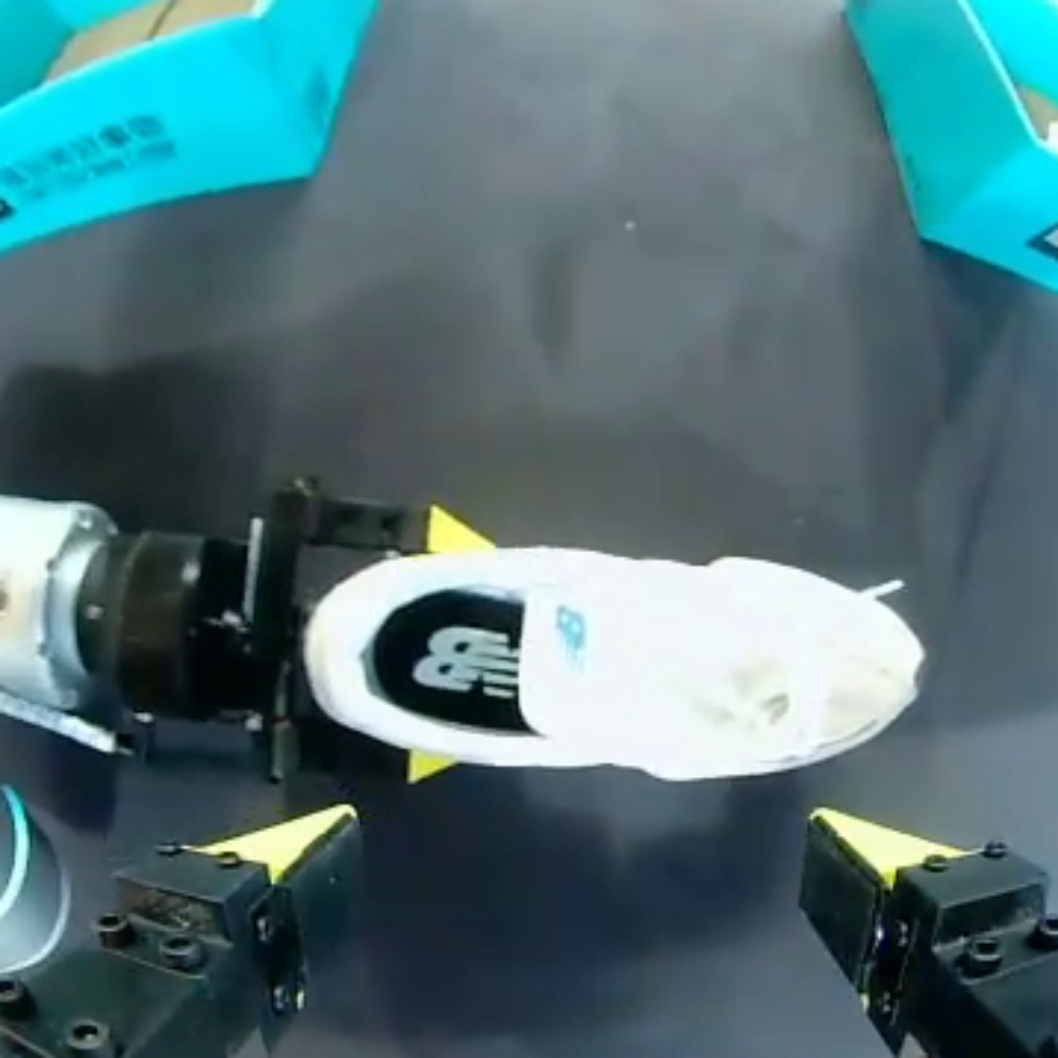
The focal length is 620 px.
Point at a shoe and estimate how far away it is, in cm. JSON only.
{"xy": [531, 658], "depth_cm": 23.7}
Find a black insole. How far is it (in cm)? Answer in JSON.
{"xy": [446, 652], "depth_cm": 27.0}
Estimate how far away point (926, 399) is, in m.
0.346
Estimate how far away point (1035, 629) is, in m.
0.362
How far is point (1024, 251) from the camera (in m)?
0.324
